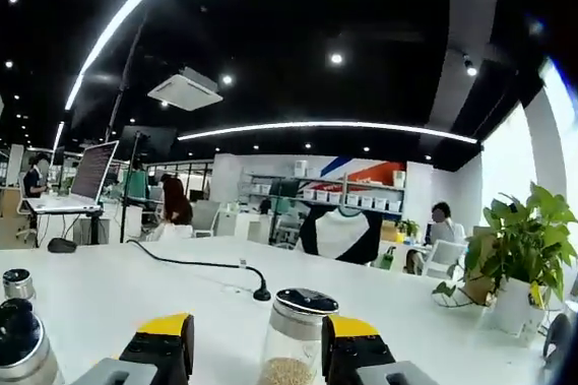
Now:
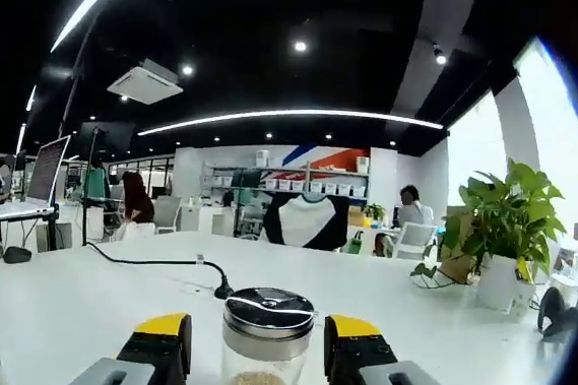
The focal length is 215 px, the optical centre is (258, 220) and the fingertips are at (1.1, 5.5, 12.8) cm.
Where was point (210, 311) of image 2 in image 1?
[249, 310]
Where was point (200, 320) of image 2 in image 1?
[240, 317]
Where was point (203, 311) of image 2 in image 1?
[242, 310]
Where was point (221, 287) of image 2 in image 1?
[260, 290]
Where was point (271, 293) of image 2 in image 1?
[307, 293]
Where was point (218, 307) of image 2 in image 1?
[257, 306]
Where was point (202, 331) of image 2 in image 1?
[240, 328]
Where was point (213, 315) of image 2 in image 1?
[252, 313]
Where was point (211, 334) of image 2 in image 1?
[250, 330]
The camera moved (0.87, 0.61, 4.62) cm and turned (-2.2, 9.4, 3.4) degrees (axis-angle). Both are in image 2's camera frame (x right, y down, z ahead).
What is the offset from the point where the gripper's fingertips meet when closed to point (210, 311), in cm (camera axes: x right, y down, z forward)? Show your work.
In image 1: (249, 310)
Lens distortion: small
Corrected for the turn = (249, 310) rotated by (2.2, -9.4, -3.4) degrees = (219, 303)
Disparity in x = 219 - 210 = 9 px, too small to triangulate
Depth: about 31.9 cm
Right of the camera: about -7.6 cm
Down from the camera: about 14.6 cm
From the fingertips = (right, down, depth) - fingertips = (-7.6, 14.6, 31.9) - (1.1, 5.5, 12.8) = (-8.7, 9.1, 19.1) cm
Between the fingers? no
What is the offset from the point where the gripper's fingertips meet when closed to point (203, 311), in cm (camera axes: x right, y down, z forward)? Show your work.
In image 1: (242, 310)
Lens distortion: small
Corrected for the turn = (242, 310) rotated by (2.2, -9.4, -3.4) degrees = (212, 304)
Disparity in x = 212 - 203 = 9 px, too small to triangulate
Depth: about 31.5 cm
Right of the camera: about -8.7 cm
Down from the camera: about 14.5 cm
From the fingertips = (right, down, depth) - fingertips = (-8.7, 14.5, 31.5) - (1.1, 5.5, 12.8) = (-9.8, 9.0, 18.7) cm
Between the fingers? no
